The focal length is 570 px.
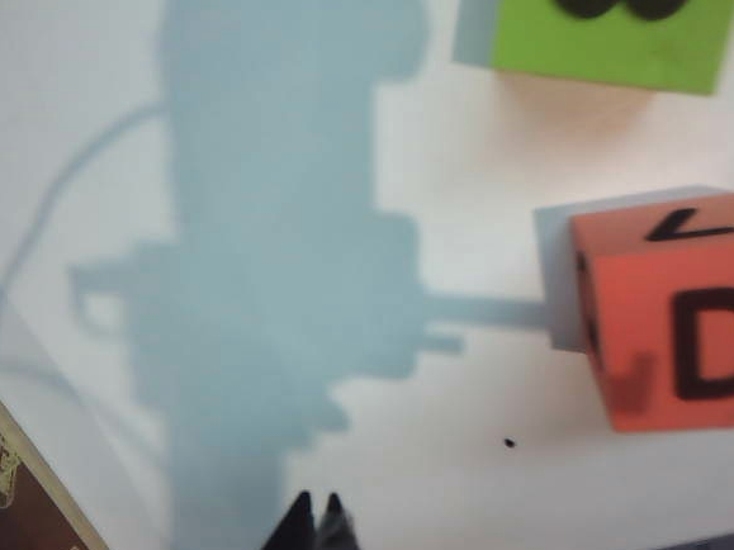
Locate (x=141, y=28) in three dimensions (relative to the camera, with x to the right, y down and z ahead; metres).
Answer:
(-0.078, -0.086, 0.203)

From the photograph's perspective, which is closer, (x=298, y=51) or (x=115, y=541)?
(x=298, y=51)

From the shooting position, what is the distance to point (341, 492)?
246 millimetres

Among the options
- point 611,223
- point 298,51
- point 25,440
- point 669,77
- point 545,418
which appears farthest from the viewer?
point 25,440

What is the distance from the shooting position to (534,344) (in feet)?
0.680

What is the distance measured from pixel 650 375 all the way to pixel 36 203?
0.230m

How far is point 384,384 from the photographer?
0.225m

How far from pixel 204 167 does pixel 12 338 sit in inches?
4.99

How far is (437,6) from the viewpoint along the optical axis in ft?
0.595

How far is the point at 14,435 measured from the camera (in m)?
0.270

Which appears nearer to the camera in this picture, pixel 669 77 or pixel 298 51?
pixel 669 77

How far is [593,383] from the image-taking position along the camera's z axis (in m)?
0.207

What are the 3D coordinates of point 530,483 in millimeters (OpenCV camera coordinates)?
(64, 82, 225)

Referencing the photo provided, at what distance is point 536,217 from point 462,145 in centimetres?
3.5

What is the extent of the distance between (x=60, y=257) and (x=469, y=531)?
0.203 metres

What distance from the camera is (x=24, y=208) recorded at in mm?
236

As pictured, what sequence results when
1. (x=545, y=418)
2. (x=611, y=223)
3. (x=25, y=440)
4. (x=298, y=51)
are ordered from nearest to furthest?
(x=611, y=223) < (x=298, y=51) < (x=545, y=418) < (x=25, y=440)

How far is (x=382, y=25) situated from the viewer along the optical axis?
0.186 meters

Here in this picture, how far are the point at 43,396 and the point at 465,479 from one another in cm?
19.2

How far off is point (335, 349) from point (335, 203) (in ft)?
0.190

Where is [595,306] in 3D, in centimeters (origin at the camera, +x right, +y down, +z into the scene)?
(6.1, 0.8, 15.3)

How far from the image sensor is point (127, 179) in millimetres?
222

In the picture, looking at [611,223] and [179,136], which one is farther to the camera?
[179,136]
